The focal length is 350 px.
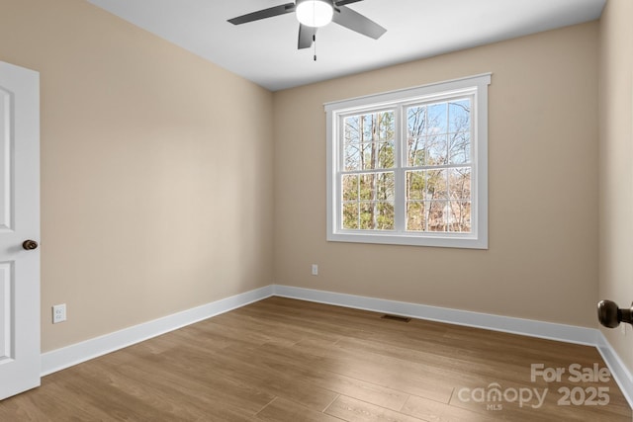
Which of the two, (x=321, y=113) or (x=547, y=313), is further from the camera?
(x=321, y=113)

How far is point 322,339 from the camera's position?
10.2 feet

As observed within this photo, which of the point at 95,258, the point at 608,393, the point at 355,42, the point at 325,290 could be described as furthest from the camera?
the point at 325,290

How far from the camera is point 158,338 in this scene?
3121 mm

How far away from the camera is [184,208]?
353 centimetres

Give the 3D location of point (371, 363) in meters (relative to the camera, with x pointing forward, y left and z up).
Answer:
(2.61, -0.41, -1.13)

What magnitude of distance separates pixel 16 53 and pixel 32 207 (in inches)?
40.3

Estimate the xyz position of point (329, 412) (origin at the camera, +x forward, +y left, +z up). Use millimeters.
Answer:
(1969, -75, -1131)

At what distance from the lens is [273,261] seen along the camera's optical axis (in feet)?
15.6

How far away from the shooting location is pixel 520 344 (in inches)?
116

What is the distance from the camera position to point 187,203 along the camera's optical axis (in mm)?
3557

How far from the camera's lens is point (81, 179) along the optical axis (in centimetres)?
267

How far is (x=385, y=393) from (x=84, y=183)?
2.62m

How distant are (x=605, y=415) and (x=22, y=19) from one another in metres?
4.32

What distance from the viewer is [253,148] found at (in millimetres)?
4430

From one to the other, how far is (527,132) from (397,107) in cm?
133

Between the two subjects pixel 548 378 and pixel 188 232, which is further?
pixel 188 232

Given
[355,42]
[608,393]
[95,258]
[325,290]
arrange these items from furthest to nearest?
1. [325,290]
2. [355,42]
3. [95,258]
4. [608,393]

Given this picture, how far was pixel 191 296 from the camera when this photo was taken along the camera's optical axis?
359 centimetres

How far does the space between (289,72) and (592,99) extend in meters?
2.95

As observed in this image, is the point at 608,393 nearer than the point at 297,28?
Yes

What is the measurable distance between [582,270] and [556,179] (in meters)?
0.81

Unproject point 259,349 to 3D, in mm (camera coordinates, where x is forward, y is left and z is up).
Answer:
(2875, 465, -1133)
